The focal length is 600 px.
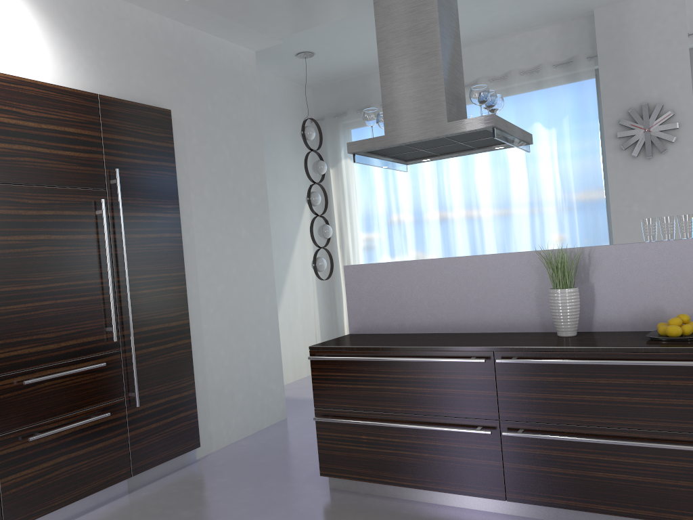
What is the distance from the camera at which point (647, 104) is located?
18.1 feet

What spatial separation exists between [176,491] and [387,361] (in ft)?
5.31

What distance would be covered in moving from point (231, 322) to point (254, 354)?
0.39 m

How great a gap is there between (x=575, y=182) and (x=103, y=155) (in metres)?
4.40

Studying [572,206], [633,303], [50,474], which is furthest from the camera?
[572,206]

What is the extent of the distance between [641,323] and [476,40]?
4.21m

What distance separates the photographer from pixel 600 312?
10.3ft

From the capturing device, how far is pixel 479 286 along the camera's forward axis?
3454 mm

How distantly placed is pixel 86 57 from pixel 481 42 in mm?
4181

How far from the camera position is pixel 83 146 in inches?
142

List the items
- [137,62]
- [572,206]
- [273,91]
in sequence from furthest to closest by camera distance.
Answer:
1. [273,91]
2. [572,206]
3. [137,62]

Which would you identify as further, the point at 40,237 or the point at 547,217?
the point at 547,217

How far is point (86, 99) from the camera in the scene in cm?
366

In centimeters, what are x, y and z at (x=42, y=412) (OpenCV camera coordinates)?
(-166, 83, 328)

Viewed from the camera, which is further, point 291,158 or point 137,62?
point 291,158

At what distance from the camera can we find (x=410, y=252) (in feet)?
22.6

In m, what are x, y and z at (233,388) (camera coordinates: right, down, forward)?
(-0.88, 1.00, 4.69)

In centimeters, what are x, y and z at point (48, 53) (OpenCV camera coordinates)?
(-175, -121, 353)

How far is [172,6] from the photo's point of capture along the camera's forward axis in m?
4.19

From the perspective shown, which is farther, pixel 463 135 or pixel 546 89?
pixel 546 89

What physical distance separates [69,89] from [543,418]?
10.5 ft

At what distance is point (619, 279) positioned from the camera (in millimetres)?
3078

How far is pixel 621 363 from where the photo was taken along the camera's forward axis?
261 centimetres
